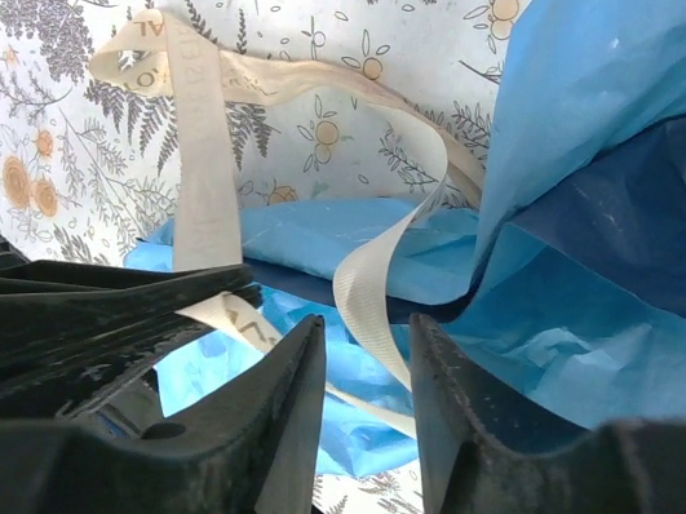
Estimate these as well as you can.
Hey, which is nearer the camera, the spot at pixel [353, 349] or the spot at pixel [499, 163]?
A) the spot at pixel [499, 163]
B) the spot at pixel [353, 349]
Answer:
A
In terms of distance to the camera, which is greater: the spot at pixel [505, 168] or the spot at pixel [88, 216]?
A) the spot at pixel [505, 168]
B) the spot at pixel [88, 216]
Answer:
B
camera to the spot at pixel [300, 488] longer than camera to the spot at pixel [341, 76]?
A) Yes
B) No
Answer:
B
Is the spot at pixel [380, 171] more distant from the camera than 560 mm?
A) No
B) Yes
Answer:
A
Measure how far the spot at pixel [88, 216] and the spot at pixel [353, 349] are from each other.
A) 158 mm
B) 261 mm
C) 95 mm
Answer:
B
